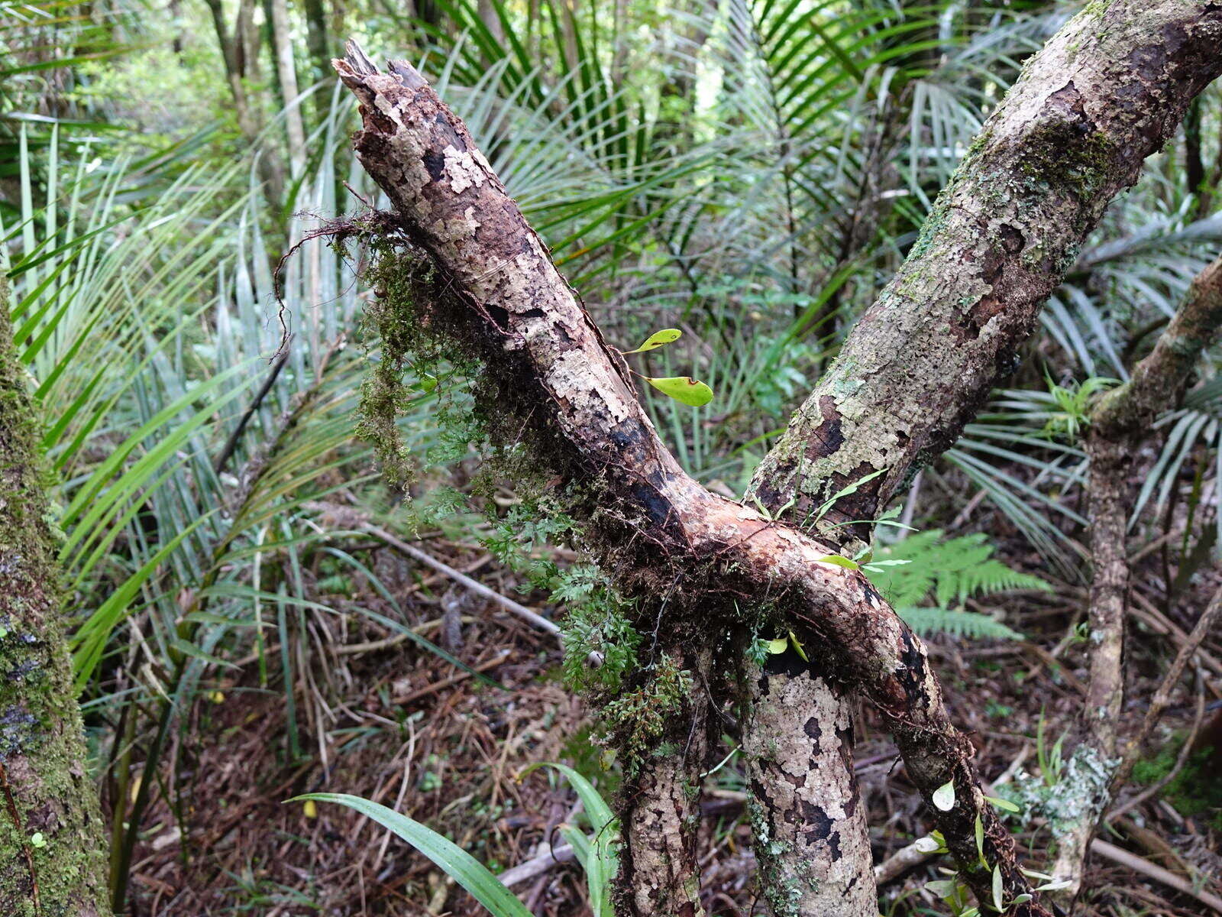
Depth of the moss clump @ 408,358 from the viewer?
Approx. 30.4 inches.
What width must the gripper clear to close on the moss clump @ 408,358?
Approx. 3.3 inches.
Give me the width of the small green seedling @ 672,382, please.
Approx. 2.0 inches.
